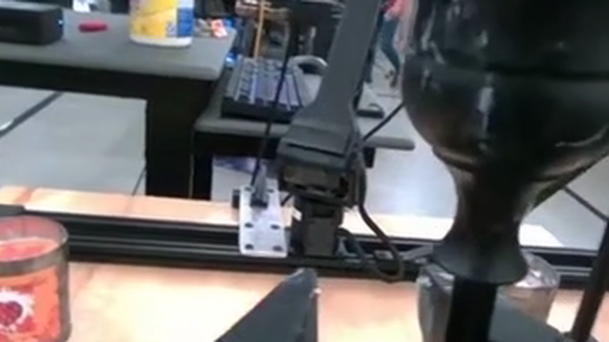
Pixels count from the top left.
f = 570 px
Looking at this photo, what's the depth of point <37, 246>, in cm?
Somewhere near 42.4 cm.

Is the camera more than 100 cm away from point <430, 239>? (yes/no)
no

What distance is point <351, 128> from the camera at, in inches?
About 22.8 in from the camera.

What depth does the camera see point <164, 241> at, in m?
I'd say 0.599 m.

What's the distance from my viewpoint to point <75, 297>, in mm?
Its depth is about 510 mm.

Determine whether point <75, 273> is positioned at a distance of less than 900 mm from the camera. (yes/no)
yes

